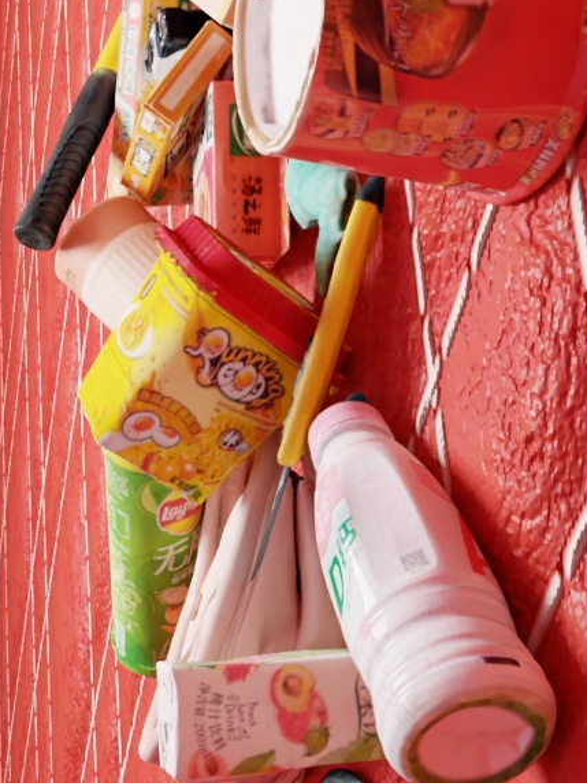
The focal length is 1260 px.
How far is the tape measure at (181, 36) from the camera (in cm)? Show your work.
Edges: (206, 13), (149, 73)
Real size across the view ~ 5.8 cm
Apparent size = sqrt((206 - 149)**2 + (73 - 13)**2) = 83 px
Depth = focal length * real size / apparent size = 1260 * 5.8 / 83 = 88.0 cm
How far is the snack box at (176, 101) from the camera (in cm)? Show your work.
Edges: (207, 21), (152, 205)
Real size across the view ~ 13.0 cm
Apparent size = sqrt((207 - 152)**2 + (205 - 21)**2) = 192 px
Depth = focal length * real size / apparent size = 1260 * 13.0 / 192 = 85.3 cm
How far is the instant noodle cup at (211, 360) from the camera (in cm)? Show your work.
Edges: (80, 295), (267, 439)
Real size across the view ~ 13.1 cm
Apparent size = sqrt((267 - 80)**2 + (439 - 295)**2) = 236 px
Depth = focal length * real size / apparent size = 1260 * 13.1 / 236 = 69.9 cm
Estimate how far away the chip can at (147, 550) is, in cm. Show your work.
Edges: (153, 477), (153, 675)
Real size across the view ~ 14.0 cm
Apparent size = 675 - 477 = 198 px
Depth = focal length * real size / apparent size = 1260 * 14.0 / 198 = 89.1 cm
